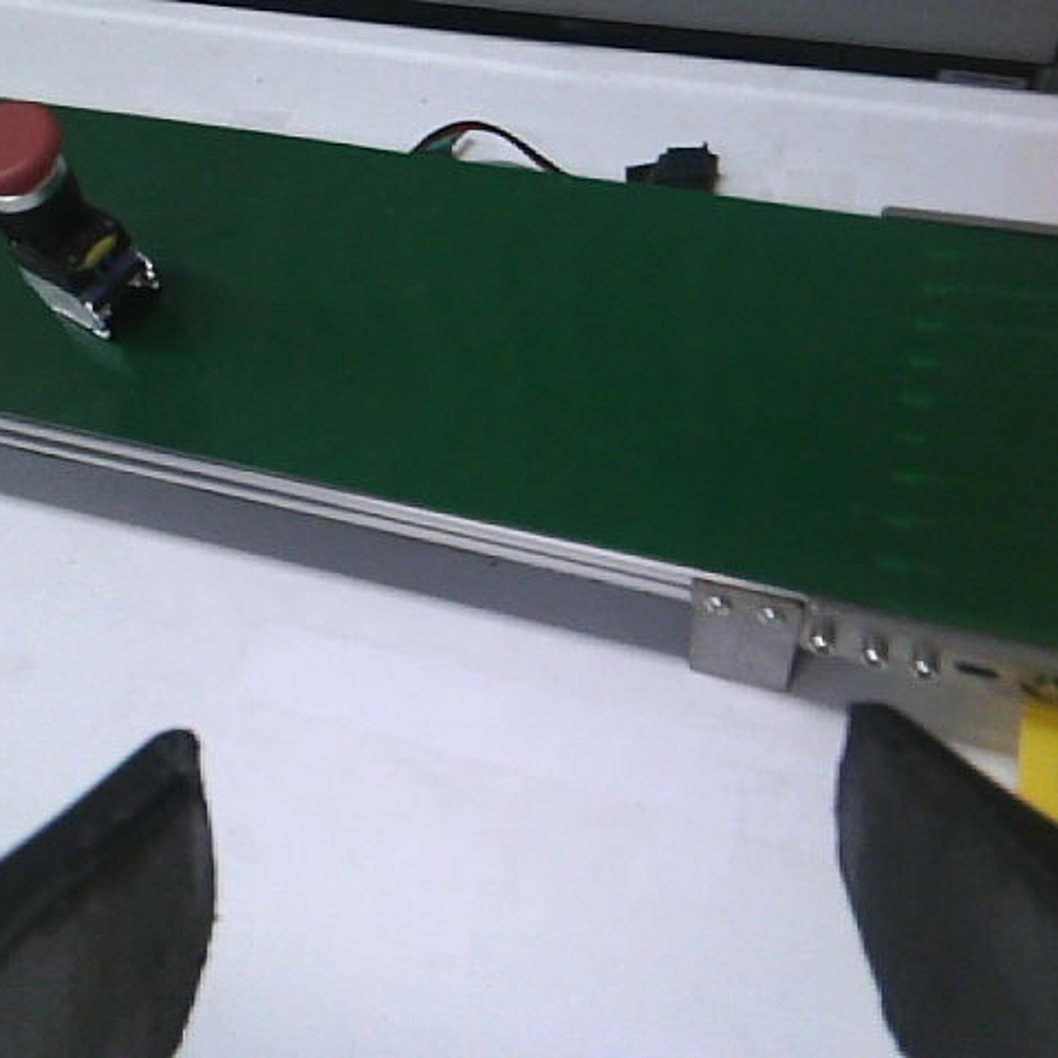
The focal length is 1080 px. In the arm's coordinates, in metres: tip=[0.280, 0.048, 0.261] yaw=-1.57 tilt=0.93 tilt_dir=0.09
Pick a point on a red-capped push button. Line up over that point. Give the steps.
Red-capped push button: pixel (1, 153)
Where the gripper would land: (645, 1054)
Offset right in the picture ≈ -0.175 m
Offset up in the picture ≈ 0.244 m
Picture right, in the arm's axes = (cos(yaw), sin(yaw)) = (cos(-1.57), sin(-1.57)) = (0.001, -1.000)
Picture up, in the arm's axes = (-sin(yaw), cos(yaw)) = (1.000, 0.001)
Move = offset right × picture right + offset up × picture up = -0.175 × (0.001, -1.000) + 0.244 × (1.000, 0.001) = (0.244, 0.175) m
Goal = tip + move = (0.280, 0.048) + (0.244, 0.175) = (0.524, 0.223) m
Distance to move = √(0.244² + 0.175²) = 0.300 m
Lined up already (within 0.02 m)? 0.300 ≥ 0.02, so no
